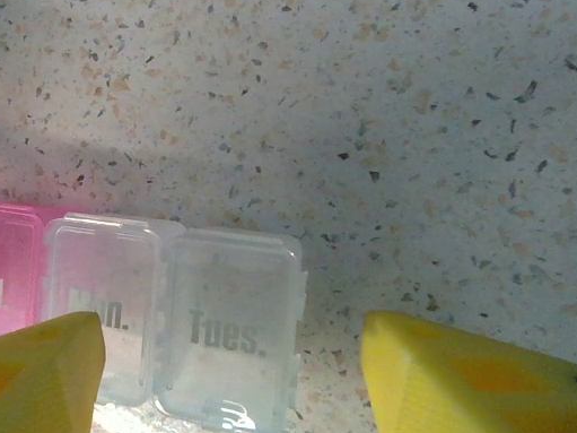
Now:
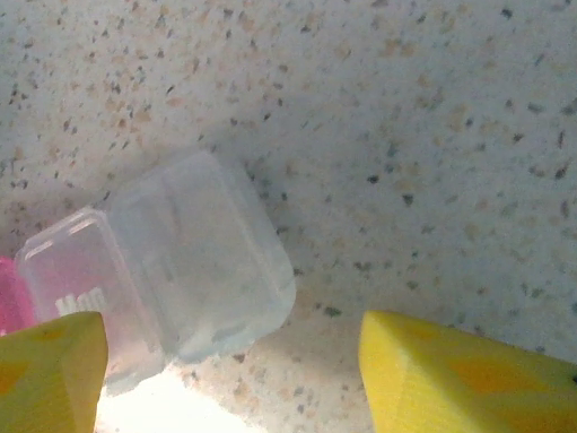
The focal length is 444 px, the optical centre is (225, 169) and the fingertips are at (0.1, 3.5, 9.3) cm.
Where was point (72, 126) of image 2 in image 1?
[46, 91]
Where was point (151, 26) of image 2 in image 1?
out of view
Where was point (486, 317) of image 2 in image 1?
[439, 285]
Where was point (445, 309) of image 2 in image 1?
[403, 278]
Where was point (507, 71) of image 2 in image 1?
[470, 60]
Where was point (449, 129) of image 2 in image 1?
[416, 111]
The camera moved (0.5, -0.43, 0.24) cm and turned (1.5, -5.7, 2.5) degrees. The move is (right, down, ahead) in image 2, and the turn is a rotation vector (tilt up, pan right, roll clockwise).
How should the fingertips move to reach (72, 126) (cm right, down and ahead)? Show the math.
Same point in image 1: (46, 91)
Lens distortion: small
With the camera's turn undone = (46, 91) rotated by (-1.5, 5.7, -2.5) degrees = (93, 112)
Disparity in x = 93 - 72 = 21 px
Pixels from centre = 93 - 225 = -132 px
Depth = (focal length × move right - pixels from centre × move ahead) / disparity = (444 × 0.5 - (-132) × 0.24) / 21 = (222 - (-31.68)) / 21 = 253.68 / 21 = 12.1 cm
Right of the camera = (x - centre x) × depth / focal length = (72 - 225) × 12.1 / 444 = -4.2 cm
Down from the camera = (y - centre y) × depth / focal length = (126 - 169) × 12.1 / 444 = -1.2 cm
Offset = (right, down, depth) - fingertips = (-4.2, -1.2, 12.1) - (0.1, 3.5, 9.3) = (-4.3, -4.7, 2.8) cm
Is that point where the fingertips would close? no
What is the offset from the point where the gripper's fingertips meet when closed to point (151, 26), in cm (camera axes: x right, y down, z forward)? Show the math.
Same point in image 1: out of view, so can't triangulate
Depth ≈ 12.0 cm
Right of the camera = (x - centre x) × depth / focal length = (151 - 225) × 12.0 / 444 = -2.0 cm
Down from the camera = (y - centre y) × depth / focal length = (26 - 169) × 12.0 / 444 = -3.9 cm
Offset = (right, down, depth) - fingertips = (-2.0, -3.9, 12.0) - (0.1, 3.5, 9.3) = (-2.1, -7.4, 2.7) cm
Is that point where the fingertips would close? no
